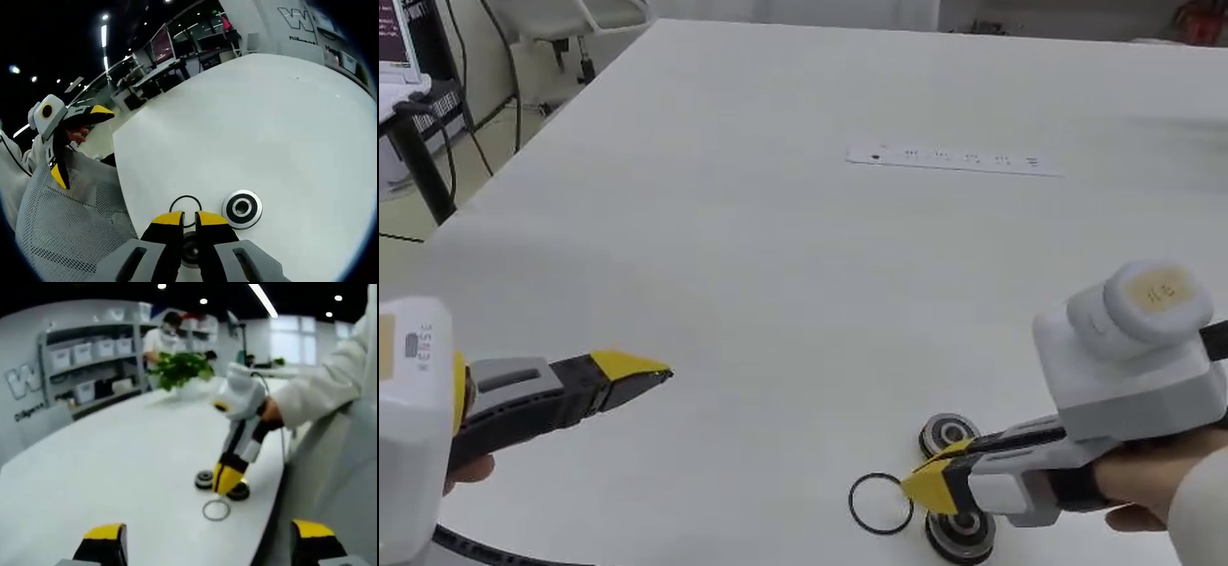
camera to the point at (x=321, y=350) distance pls 11.3 feet, roughly.
Estimate the distance between the camera and the point at (x=125, y=358). Its depth is about 9.0 feet.
Checking: how far is the point at (x=104, y=320) from my camera right now? The point at (x=104, y=320) sits about 6.5 feet away.
Which is closer to where the photo was taken from, the point at (x=230, y=441) or the point at (x=227, y=541)? It's the point at (x=227, y=541).
Depth of the point at (x=128, y=372) from the viewer? It's about 9.9 feet away.
Is distance camera to the point at (x=76, y=357) smaller than 10 feet? Reply YES or NO. YES.
what is distance between the point at (x=125, y=358) and the point at (x=321, y=350) They're about 16.1 feet apart.
